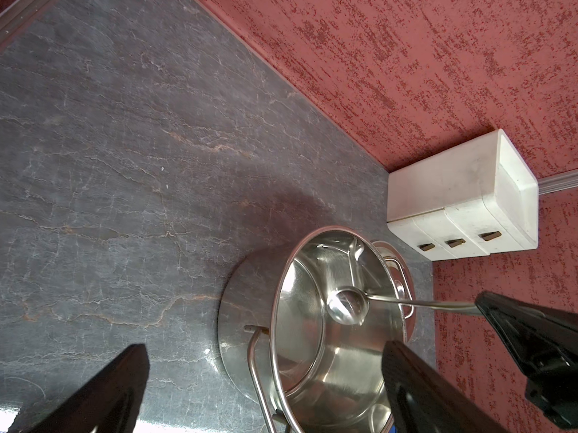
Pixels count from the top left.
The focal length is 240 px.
### Along the viewing direction, how far away is the point at (356, 63)? In centimetres, please.
59.8

### Looking at this photo, what's the depth of the point at (534, 283)? In centimetres, please.
74.2

### What is the distance between the camera and the point at (384, 329)? In centimetres, please.
43.1

### please estimate depth for the point at (330, 165)
In centimetres, please.
66.2

### Quick one: depth of the point at (201, 59)? In centimetres, please.
47.8

### Would you say the point at (304, 232) sits under 20cm away from the camera? True or false?
False

### Report the point-to-point distance between the point at (534, 283) and the point at (201, 59). In centimetres, please.
99.9

